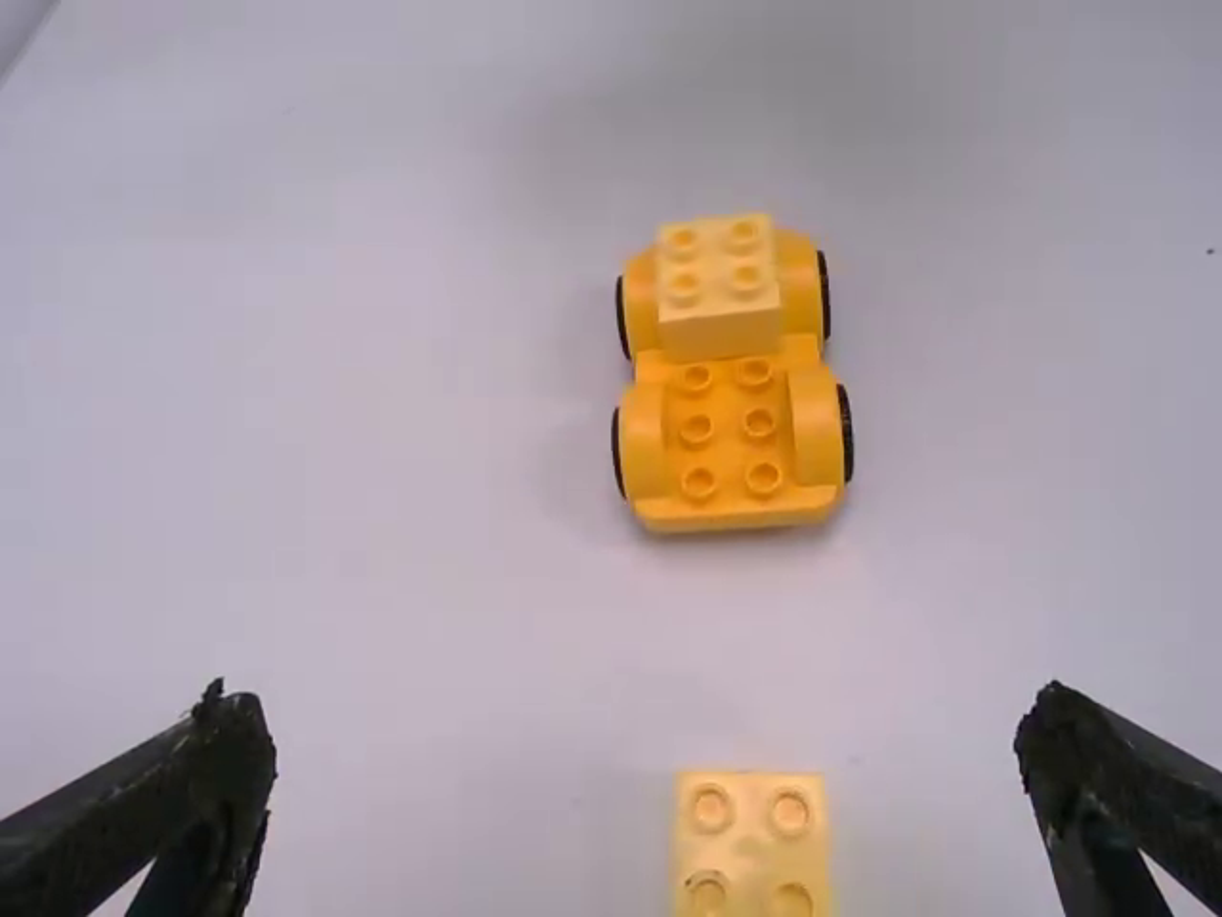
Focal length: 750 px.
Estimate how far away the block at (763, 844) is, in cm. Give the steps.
True size ≈ 3.1 cm
Endpoints: (673, 844), (827, 844)
Size in the image = 827 - 673 = 154 px
Distance = focal length · true size / size in the image = 750 · 3.1 / 154 = 15.1 cm
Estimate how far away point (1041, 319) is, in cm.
21.7
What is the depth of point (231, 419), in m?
0.261
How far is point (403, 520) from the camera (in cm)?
22.7
